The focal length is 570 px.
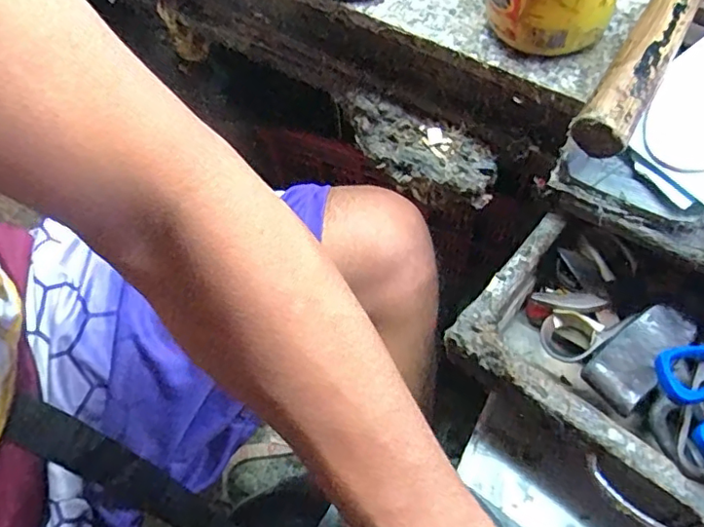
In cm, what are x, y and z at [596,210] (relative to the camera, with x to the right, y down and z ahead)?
(17.3, -3.7, 38.7)

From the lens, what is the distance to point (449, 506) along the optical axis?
0.300 meters

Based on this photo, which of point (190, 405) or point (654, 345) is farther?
point (190, 405)

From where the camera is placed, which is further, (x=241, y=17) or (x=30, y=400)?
(x=241, y=17)

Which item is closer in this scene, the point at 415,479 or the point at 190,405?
the point at 415,479

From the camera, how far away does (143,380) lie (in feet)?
1.598

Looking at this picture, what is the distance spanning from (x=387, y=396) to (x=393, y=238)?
0.670 ft

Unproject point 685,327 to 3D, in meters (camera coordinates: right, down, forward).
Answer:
(0.240, 0.046, 0.396)

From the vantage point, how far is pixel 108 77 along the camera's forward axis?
231 millimetres

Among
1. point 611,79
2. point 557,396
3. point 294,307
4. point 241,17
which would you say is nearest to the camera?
point 294,307

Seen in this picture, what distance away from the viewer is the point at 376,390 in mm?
288

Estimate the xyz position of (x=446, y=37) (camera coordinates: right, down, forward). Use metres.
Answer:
(0.076, -0.180, 0.436)

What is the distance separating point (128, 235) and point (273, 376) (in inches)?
3.53

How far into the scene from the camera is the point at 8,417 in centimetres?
43.8

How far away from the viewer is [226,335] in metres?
0.274

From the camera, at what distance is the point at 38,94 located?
21.6 cm

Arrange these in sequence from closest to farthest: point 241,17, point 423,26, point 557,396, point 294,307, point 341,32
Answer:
point 294,307
point 557,396
point 423,26
point 341,32
point 241,17

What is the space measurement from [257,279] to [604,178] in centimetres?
25.4

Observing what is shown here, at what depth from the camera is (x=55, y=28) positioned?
21.9cm

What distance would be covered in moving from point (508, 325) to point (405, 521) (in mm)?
220

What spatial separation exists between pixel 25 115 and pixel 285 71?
1.308ft

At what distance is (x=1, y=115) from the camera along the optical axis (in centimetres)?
21.5

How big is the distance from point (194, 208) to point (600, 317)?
325mm
